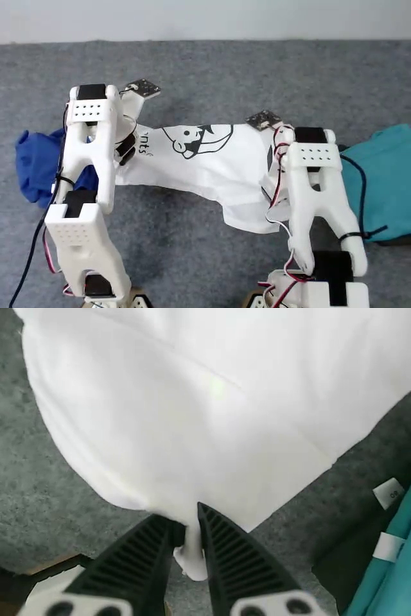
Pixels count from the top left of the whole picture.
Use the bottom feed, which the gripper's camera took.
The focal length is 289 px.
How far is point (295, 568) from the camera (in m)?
0.212
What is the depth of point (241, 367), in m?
0.134
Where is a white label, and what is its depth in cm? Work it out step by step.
Position in the image: (389, 552)
Edge pixels: (384, 560), (393, 535)
Span in pixels = sqrt((393 - 384)^2 + (560 - 535)^2) = 27 px
True span: about 1.4 cm
Depth = focal length * true span / span in pixels = 289 * 1.4 / 27 = 15.0 cm
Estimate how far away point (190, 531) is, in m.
0.124
